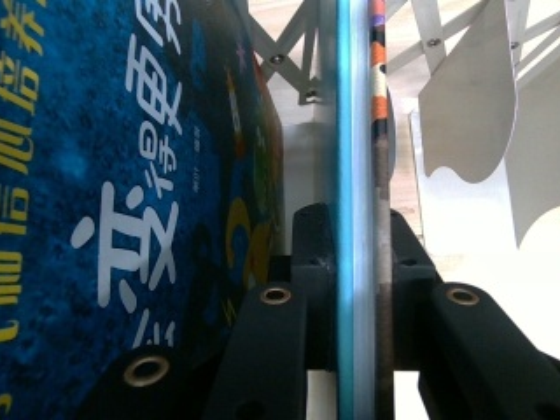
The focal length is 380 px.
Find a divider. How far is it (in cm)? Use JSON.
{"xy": [466, 97], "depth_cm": 24.8}
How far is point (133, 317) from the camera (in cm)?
8.5
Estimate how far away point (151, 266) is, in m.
0.094
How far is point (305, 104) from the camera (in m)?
0.318
